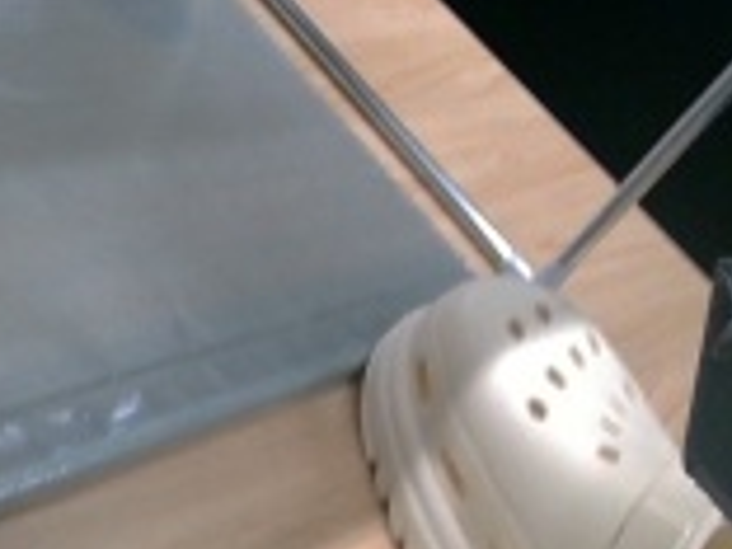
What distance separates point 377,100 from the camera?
1.734 feet

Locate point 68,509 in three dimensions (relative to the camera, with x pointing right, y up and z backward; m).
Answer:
(-0.088, -0.069, -0.290)

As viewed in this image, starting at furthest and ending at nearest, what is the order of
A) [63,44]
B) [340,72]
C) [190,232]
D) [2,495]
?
1. [340,72]
2. [63,44]
3. [190,232]
4. [2,495]

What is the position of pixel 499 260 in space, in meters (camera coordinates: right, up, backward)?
(0.062, 0.006, -0.491)

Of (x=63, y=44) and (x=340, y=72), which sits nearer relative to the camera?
(x=63, y=44)

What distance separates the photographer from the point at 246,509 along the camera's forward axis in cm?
32.3

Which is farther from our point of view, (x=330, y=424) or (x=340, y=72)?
(x=340, y=72)

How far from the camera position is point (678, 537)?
265 mm

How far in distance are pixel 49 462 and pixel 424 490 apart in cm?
12.3

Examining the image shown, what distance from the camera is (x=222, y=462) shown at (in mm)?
331

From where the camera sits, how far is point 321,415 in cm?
36.8

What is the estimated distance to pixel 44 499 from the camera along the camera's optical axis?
288mm

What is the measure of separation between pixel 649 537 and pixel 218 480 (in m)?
0.133

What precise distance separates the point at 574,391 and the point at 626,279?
0.717 ft

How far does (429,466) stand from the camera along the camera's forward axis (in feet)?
1.123

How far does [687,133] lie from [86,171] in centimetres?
23.9

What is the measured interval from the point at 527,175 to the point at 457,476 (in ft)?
0.889

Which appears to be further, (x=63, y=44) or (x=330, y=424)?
(x=63, y=44)

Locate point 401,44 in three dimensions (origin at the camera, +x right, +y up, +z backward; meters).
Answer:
(0.018, 0.131, -0.599)

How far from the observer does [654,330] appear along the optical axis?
0.526 m

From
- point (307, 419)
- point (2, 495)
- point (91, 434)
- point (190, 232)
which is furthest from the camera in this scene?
point (190, 232)

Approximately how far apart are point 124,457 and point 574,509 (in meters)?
0.137

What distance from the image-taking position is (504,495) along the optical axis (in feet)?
1.038
